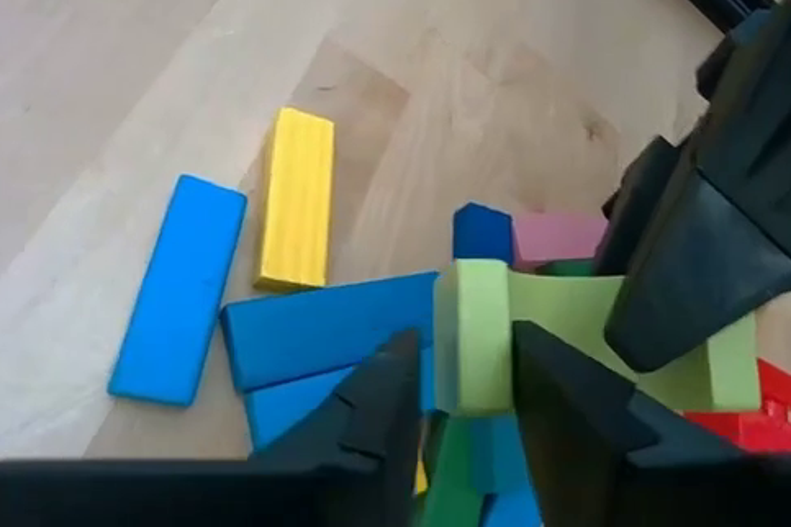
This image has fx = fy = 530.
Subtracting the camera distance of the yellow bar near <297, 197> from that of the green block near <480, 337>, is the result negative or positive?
negative
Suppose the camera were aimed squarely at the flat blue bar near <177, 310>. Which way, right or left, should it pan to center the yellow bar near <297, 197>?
right
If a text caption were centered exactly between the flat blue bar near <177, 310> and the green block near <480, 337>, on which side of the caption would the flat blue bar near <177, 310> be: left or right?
left
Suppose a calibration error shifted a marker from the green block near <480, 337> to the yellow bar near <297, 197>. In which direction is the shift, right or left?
left
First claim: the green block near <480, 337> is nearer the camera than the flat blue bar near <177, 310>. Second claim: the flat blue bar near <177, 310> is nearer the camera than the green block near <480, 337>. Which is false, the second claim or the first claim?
the second claim
